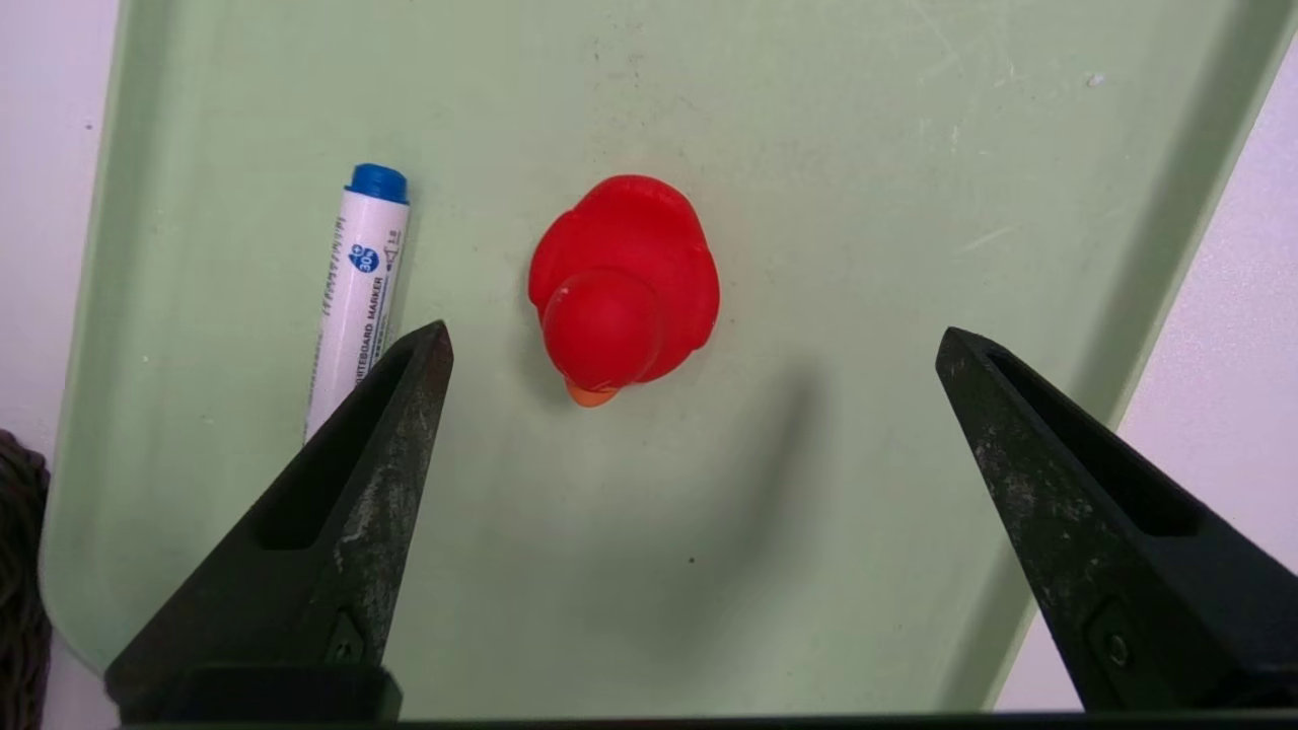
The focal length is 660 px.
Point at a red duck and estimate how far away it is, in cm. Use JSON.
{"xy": [622, 290], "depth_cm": 13.9}
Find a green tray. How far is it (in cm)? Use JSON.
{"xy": [810, 568], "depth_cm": 18.0}
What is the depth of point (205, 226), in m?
0.181
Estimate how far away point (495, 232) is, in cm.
17.4
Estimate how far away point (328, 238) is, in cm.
17.9
